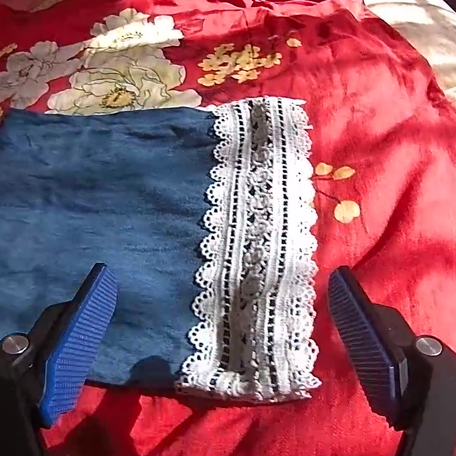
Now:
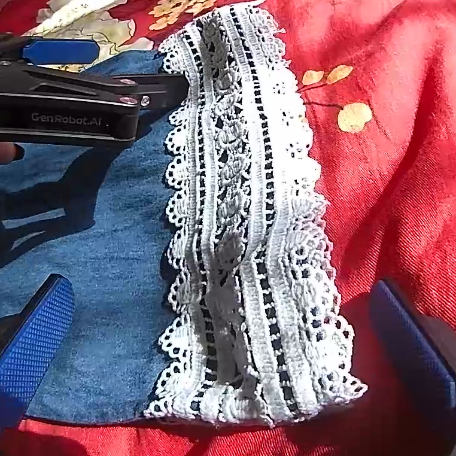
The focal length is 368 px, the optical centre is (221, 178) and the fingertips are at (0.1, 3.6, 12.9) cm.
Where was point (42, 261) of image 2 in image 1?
[89, 257]
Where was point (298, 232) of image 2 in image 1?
[299, 286]
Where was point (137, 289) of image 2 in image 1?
[169, 295]
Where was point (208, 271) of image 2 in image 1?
[232, 297]
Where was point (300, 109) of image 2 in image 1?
[310, 195]
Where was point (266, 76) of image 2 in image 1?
[292, 163]
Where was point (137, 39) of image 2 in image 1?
[187, 89]
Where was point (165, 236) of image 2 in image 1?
[196, 262]
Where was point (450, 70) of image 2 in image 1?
[423, 189]
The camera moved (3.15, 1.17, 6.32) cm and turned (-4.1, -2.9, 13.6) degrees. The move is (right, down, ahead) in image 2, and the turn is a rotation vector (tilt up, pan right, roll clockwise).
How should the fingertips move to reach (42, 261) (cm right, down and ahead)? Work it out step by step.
In image 1: (89, 257)
Lens distortion: too large to triangulate
Depth by eye ≈ 16.8 cm
Right of the camera ≈ -9.1 cm
Down from the camera ≈ 4.3 cm
Offset = (right, down, depth) − fingertips = (-9.1, 4.3, 16.8) − (0.1, 3.6, 12.9) = (-9.2, 0.7, 3.9) cm
If I closed now, would that point be between the fingertips? no
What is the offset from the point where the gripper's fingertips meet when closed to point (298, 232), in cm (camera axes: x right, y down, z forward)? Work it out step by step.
In image 1: (299, 286)
Lens distortion: too large to triangulate
Depth by eye ≈ 10.9 cm
Right of the camera = (x − centre x) × depth / focal length = (298 − 221) × 10.9 / 368 = 2.3 cm
Down from the camera = (y − centre y) × depth / focal length = (232 − 178) × 10.9 / 368 = 1.6 cm
Offset = (right, down, depth) − fingertips = (2.3, 1.6, 10.9) − (0.1, 3.6, 12.9) = (2.2, -2.0, -2.0) cm
If I closed now, would that point be between the fingertips? no
